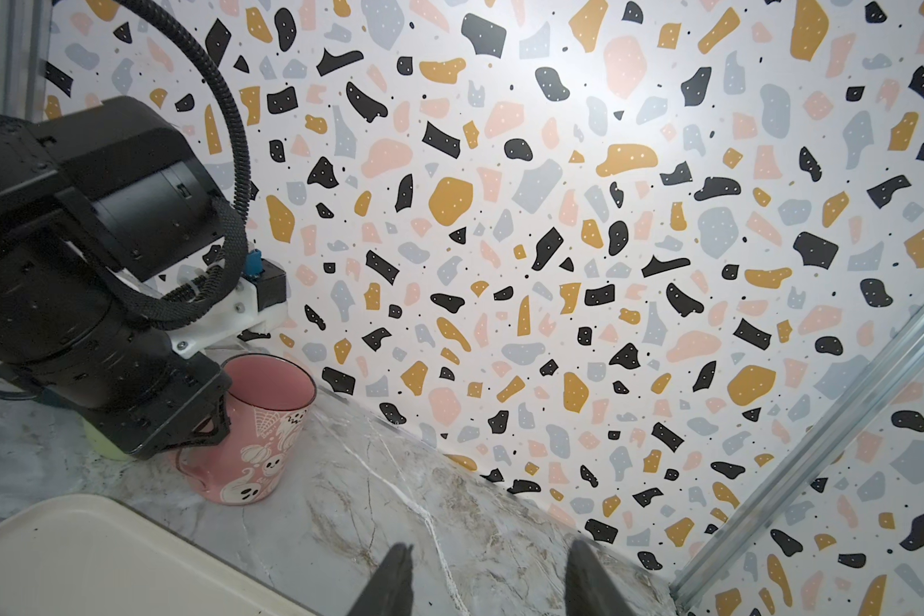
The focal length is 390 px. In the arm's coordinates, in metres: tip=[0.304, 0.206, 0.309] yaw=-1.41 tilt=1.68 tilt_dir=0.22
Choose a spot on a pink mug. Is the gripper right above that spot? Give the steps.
Pink mug: pixel (236, 469)
Where the gripper would land: below the picture
Offset right in the picture ≈ -0.139 m
Offset up in the picture ≈ 0.228 m
Picture right, in the arm's axes = (cos(yaw), sin(yaw)) = (cos(-1.41), sin(-1.41)) = (0.160, -0.987)
Picture up, in the arm's axes = (-sin(yaw), cos(yaw)) = (0.987, 0.160)
Move = offset right × picture right + offset up × picture up = -0.139 × (0.160, -0.987) + 0.228 × (0.987, 0.160) = (0.203, 0.174) m
New position = tip + move = (0.304, 0.206) + (0.203, 0.174) = (0.507, 0.380) m
Length of the move = √(0.203² + 0.174²) = 0.267 m
Lined up (within 0.02 m)? 0.267 ≥ 0.02, so no
